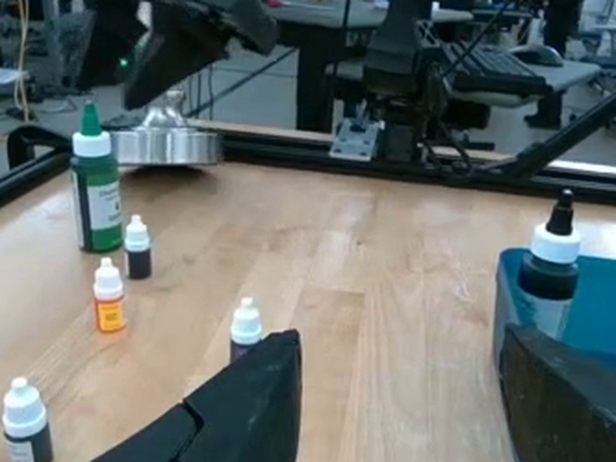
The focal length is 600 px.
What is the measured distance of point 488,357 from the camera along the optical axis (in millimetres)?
396

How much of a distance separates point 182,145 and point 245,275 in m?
0.203

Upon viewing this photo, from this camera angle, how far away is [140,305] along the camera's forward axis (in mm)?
434

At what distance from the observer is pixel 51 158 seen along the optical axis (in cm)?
67.1

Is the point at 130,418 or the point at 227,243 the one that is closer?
the point at 130,418

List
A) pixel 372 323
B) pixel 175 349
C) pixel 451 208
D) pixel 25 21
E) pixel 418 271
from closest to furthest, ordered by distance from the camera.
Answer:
pixel 175 349, pixel 372 323, pixel 418 271, pixel 451 208, pixel 25 21

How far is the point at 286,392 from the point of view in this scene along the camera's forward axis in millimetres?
86

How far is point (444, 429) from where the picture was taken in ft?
1.089

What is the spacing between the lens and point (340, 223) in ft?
1.927

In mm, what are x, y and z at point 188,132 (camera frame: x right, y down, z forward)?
(-122, -101, 627)

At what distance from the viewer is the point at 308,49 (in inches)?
43.13

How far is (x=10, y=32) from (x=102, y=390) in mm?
4302

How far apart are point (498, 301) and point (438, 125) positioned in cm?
38.4

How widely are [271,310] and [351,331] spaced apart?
61 mm

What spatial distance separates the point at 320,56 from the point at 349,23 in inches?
3.09

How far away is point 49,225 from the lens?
1.784ft

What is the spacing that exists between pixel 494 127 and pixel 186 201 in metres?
0.574

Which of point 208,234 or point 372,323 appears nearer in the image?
point 372,323

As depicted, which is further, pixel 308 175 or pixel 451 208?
pixel 308 175

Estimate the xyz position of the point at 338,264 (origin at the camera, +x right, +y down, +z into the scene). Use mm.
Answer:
(27, 28, 508)

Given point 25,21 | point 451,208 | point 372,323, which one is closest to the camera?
point 372,323

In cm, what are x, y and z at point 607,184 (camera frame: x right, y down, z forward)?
(36.1, -5.6, 70.2)

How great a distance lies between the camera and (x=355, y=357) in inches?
15.33
